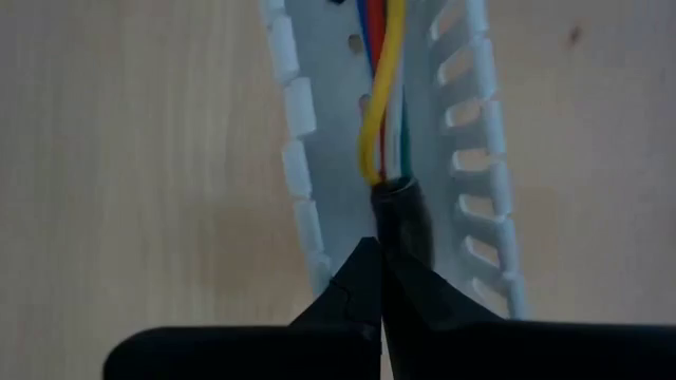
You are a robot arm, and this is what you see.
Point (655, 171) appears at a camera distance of 5.2 inches.
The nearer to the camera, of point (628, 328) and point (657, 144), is point (628, 328).
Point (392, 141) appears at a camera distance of 4.8 inches.
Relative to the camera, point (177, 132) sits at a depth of 4.9 inches.
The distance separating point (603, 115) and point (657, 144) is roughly 1.0 inches.
